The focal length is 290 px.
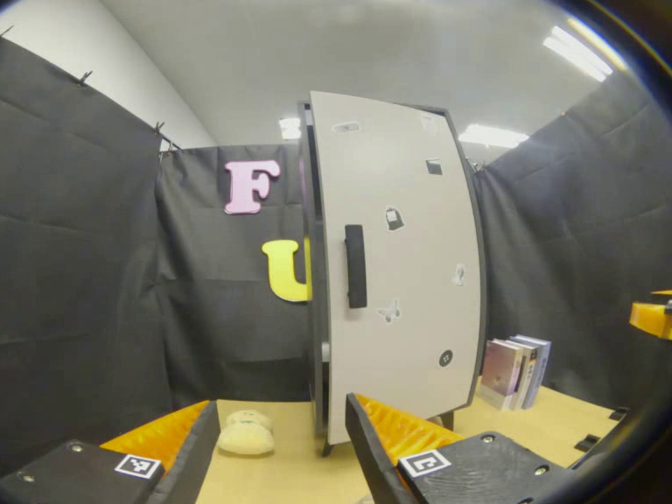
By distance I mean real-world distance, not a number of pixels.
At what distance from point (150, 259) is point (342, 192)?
61.0cm

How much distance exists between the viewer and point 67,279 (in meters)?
0.362

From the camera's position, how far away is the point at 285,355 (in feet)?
2.196

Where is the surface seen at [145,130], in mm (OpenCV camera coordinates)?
(-621, -488, 711)

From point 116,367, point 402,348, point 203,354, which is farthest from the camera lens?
point 203,354

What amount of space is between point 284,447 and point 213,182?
0.812 metres

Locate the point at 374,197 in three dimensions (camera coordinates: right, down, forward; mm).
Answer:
(48, -72, 323)

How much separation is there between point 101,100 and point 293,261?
2.646ft

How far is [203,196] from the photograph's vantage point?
0.759m

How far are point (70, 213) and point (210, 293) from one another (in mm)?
422

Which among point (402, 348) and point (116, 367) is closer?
point (402, 348)

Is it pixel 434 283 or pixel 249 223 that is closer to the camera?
pixel 434 283

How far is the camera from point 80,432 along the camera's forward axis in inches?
10.43

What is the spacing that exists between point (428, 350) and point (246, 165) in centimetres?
79.3

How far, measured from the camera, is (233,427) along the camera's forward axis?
0.312 metres

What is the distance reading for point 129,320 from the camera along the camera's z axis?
514 mm

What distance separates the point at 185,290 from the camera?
64.1 cm

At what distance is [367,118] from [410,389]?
40.1 cm

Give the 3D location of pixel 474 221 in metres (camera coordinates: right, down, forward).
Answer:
(0.209, -0.050, 0.380)

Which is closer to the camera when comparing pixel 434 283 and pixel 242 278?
pixel 434 283

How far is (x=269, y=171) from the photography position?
0.838 meters

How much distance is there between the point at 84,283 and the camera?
15.92 inches

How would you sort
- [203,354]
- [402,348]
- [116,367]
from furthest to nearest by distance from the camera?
[203,354]
[116,367]
[402,348]
